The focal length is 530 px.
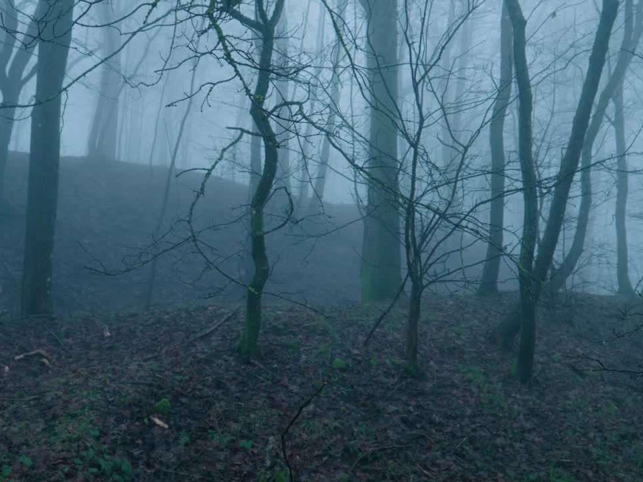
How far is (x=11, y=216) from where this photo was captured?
14.5 metres

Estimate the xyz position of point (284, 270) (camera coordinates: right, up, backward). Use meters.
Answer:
(-1.24, -0.99, -17.95)

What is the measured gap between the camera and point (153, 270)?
12.8 m

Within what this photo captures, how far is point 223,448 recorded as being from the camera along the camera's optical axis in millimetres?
5554

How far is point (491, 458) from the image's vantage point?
20.6ft

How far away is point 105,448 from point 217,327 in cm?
323

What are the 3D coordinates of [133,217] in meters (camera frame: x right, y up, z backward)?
(-6.26, 0.79, -17.64)

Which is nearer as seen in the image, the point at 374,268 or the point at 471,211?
the point at 471,211

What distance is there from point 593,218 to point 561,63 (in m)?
6.36

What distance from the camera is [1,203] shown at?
47.3 feet

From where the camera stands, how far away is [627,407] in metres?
7.91

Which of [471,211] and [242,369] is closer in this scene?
[471,211]

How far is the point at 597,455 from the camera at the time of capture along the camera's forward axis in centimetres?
656

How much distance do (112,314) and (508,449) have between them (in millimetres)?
6790

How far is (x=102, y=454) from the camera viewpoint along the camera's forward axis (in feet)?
16.2

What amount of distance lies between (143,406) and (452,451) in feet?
11.7

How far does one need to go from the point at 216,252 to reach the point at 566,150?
11253 millimetres

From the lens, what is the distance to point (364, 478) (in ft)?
18.1

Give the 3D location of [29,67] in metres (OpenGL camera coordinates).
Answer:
(-17.94, 10.68, -32.49)

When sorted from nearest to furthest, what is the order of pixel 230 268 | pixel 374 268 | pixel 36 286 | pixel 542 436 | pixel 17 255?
pixel 542 436, pixel 36 286, pixel 374 268, pixel 17 255, pixel 230 268

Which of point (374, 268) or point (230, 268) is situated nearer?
point (374, 268)

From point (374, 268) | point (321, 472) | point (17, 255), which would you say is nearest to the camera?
point (321, 472)

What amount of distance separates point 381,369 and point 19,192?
1327 cm
